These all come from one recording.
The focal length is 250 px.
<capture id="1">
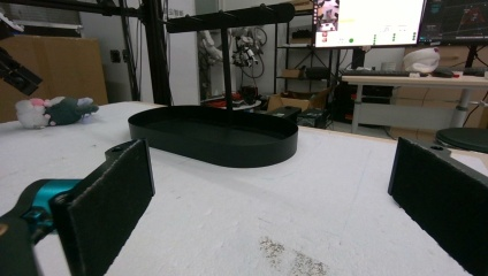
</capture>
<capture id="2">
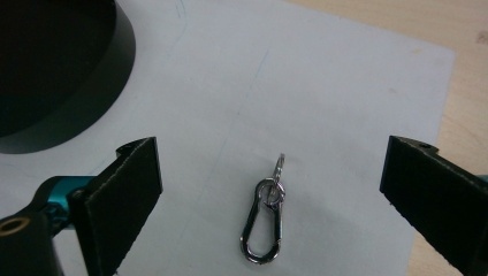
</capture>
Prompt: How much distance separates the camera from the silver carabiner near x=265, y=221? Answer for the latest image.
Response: About 0.5 feet.

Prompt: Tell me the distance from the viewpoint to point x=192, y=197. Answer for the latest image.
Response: 0.5 feet from the camera.

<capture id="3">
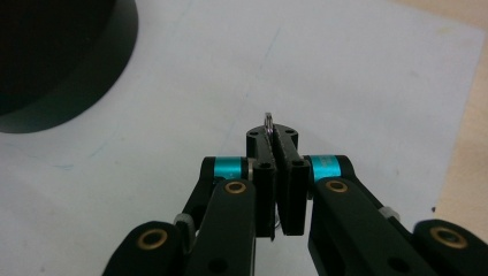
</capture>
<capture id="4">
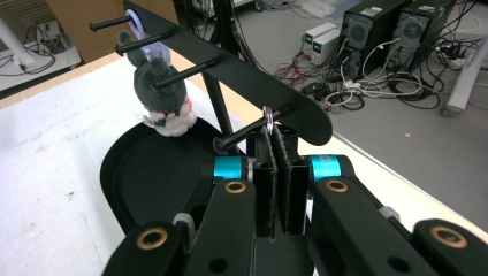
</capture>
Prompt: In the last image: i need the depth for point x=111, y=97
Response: The depth is 1.5 feet.

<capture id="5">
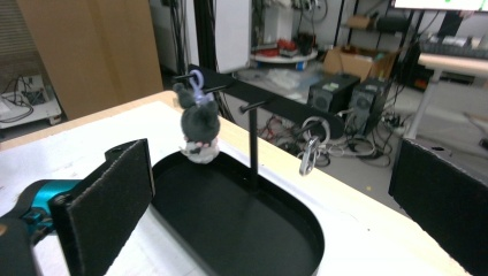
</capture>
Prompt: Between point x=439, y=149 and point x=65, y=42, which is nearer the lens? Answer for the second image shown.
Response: Going with point x=439, y=149.

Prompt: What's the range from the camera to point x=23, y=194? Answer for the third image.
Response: Its depth is about 0.5 feet.

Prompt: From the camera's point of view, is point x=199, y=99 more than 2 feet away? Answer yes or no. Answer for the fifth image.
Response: No.

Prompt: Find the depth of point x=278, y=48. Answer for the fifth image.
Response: 9.5 feet.

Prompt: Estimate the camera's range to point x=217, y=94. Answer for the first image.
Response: About 10.7 feet.

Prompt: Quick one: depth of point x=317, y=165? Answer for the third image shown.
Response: It's about 0.3 feet away.

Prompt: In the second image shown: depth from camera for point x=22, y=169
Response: Approximately 0.6 feet.

